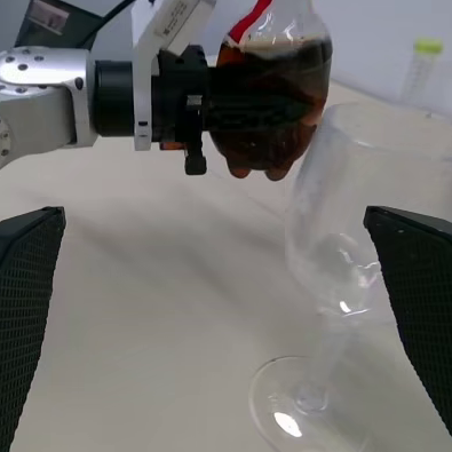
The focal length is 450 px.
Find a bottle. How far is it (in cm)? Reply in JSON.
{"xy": [280, 46], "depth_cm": 25.1}
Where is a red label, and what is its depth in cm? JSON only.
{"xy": [237, 32], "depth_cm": 25.7}
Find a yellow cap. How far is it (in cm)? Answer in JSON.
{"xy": [425, 46], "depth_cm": 61.8}
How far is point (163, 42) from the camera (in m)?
0.238
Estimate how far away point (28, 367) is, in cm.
7.9
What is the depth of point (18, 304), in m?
0.075
